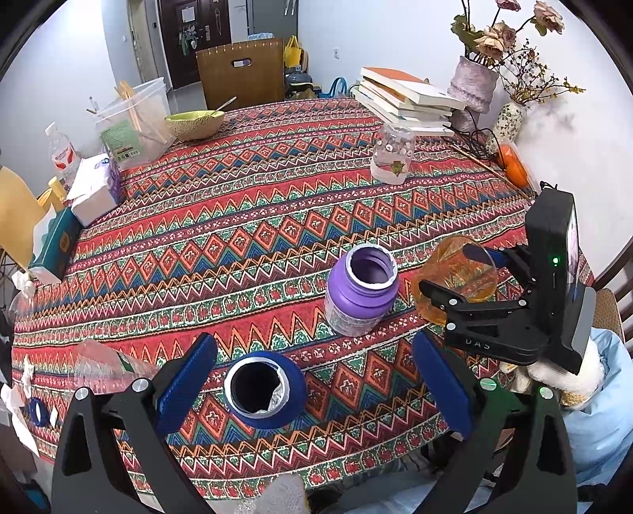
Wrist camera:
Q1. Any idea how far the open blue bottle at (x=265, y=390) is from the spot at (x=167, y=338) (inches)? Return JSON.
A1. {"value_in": 6.9}

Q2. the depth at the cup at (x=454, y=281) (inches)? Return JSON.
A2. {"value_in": 8.0}

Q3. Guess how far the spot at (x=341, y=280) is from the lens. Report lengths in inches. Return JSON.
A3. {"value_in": 7.5}

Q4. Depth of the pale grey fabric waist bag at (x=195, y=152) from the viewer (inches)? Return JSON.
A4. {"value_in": null}

